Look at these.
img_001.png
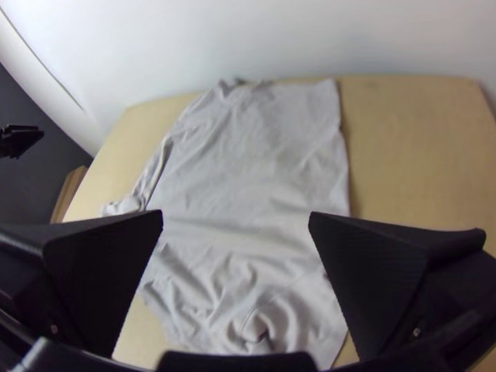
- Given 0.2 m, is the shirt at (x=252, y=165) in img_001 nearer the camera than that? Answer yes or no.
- no
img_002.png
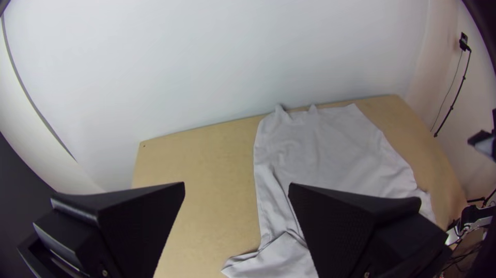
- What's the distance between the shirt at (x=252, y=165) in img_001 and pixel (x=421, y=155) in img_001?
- 0.330 m
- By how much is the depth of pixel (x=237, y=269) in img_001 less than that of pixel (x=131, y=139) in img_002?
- 0.190 m
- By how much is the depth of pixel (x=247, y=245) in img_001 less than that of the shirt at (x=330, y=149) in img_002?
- 0.078 m
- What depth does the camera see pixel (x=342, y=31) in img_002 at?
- 0.410 m
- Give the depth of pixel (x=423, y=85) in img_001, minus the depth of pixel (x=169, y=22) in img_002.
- 0.062 m
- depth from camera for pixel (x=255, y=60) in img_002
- 0.461 m
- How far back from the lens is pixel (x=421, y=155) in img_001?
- 0.340 m
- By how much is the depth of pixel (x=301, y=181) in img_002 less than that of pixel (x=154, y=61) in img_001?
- 0.207 m
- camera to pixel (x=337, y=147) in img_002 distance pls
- 0.472 m
